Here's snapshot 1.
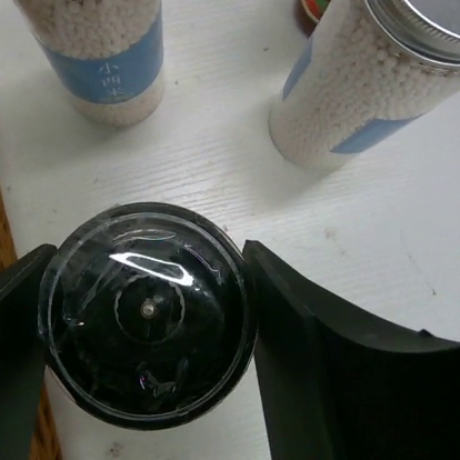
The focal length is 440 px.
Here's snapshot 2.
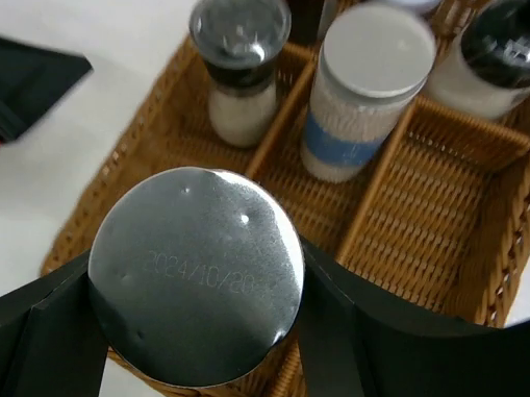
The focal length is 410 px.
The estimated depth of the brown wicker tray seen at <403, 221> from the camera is 33.1 cm.
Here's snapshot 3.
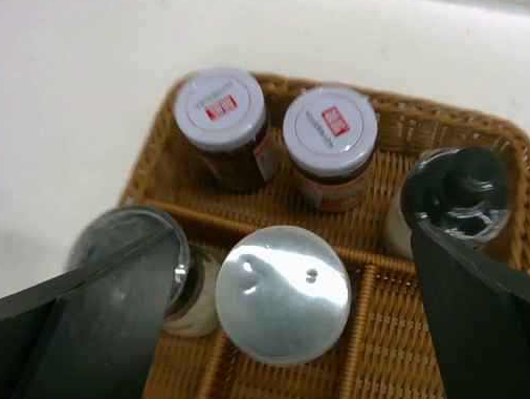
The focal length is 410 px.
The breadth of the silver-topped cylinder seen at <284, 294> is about 5.8 cm.
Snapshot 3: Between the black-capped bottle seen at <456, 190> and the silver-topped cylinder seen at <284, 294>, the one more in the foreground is the silver-topped cylinder.
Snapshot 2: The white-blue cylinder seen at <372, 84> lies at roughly 21.0 cm from the camera.
